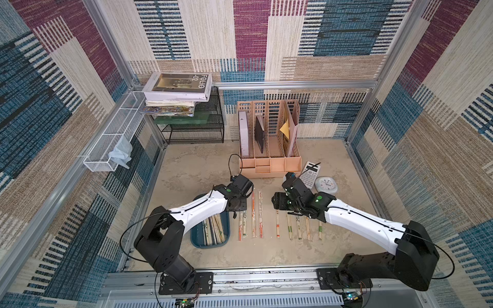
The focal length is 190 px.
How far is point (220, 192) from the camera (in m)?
0.627
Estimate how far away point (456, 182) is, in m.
0.626
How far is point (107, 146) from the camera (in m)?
0.742
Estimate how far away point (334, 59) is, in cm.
89.1
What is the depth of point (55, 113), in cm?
57.7
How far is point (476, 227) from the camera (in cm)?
57.5
